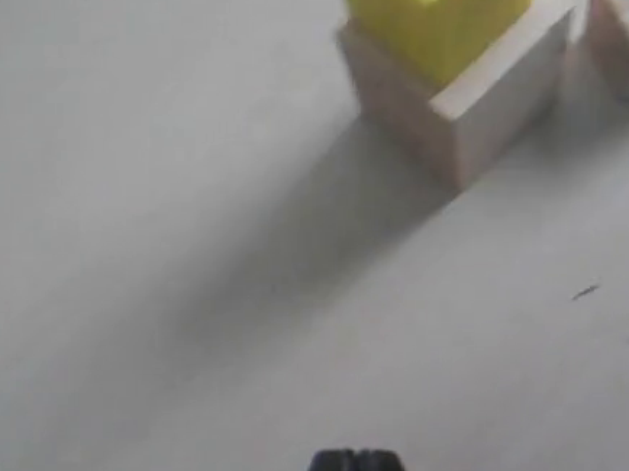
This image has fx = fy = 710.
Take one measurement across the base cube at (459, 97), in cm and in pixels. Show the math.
Real span ≈ 10.3 cm
Edges: (363, 109), (556, 86)
Span in pixels = sqrt((556 - 363)^2 + (109 - 86)^2) = 194 px
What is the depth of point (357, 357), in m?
0.377
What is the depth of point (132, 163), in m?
0.430
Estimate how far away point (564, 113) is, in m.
0.392
